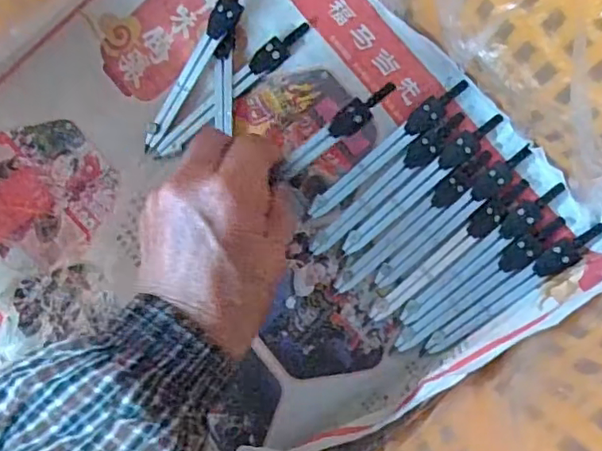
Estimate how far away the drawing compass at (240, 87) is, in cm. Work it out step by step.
Opposite edges: (159, 158), (307, 23)
True span ≈ 11.5 cm
Span in the image = √((307 − 159)² + (158 − 23)²) = 200 px
Focal length ≈ 590 px
Distance = focal length × true span / span in the image = 590 × 11.5 / 200 = 33.9 cm
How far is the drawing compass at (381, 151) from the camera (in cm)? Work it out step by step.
Opposite edges: (313, 217), (465, 80)
True span ≈ 11.5 cm
Span in the image = √((465 − 313)² + (217 − 80)²) = 205 px
Distance = focal length × true span / span in the image = 590 × 11.5 / 205 = 33.1 cm
